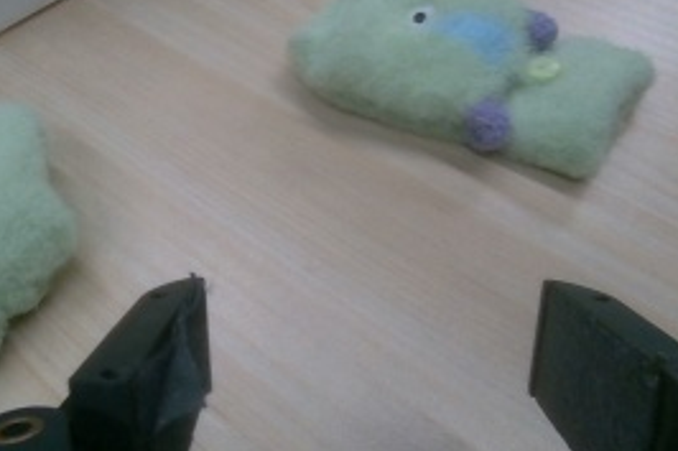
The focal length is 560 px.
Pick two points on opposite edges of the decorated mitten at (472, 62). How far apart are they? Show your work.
True size ≈ 11.3 cm
Opposite edges: (317, 14), (631, 111)
Apparent size = √((631 − 317)² + (111 − 14)²) = 329 px
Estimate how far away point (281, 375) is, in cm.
14.4
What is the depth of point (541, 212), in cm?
17.0
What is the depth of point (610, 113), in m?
0.171
